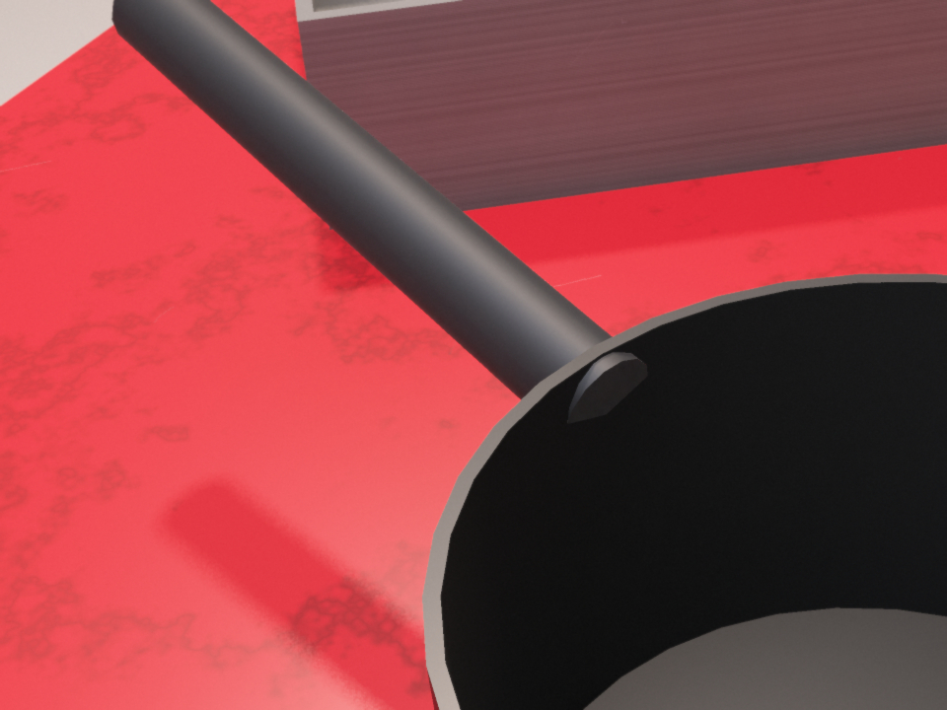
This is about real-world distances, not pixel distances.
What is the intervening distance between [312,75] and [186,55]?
0.118 m

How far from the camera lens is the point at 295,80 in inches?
14.50

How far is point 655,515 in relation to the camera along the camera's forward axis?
1.119ft

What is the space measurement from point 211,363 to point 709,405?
192 mm

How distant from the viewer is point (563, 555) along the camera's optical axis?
1.068 feet

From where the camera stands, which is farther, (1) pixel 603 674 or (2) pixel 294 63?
(2) pixel 294 63

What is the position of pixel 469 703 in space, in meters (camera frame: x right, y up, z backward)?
(-0.001, -0.063, -0.288)

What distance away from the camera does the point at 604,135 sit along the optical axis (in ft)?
1.712

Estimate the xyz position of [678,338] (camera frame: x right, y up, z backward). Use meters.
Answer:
(0.041, 0.003, -0.318)

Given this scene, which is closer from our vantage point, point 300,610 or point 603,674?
point 603,674

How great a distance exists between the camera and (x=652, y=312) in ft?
1.570

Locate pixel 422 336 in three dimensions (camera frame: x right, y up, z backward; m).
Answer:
(-0.015, 0.005, -0.477)

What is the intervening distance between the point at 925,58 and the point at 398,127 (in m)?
0.174

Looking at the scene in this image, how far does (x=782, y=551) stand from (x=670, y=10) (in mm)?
205

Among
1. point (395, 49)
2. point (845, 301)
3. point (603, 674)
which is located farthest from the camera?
point (395, 49)

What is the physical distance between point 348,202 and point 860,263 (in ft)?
0.675

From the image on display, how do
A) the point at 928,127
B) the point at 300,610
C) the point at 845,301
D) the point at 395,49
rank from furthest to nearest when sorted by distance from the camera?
the point at 928,127
the point at 395,49
the point at 300,610
the point at 845,301

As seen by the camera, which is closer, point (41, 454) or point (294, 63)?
point (41, 454)

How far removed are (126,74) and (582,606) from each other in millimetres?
372

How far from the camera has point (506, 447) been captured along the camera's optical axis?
293 mm

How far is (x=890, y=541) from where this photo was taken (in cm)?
36.0

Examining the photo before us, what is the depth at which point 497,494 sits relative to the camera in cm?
29.3

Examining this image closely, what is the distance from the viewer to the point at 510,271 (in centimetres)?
32.5
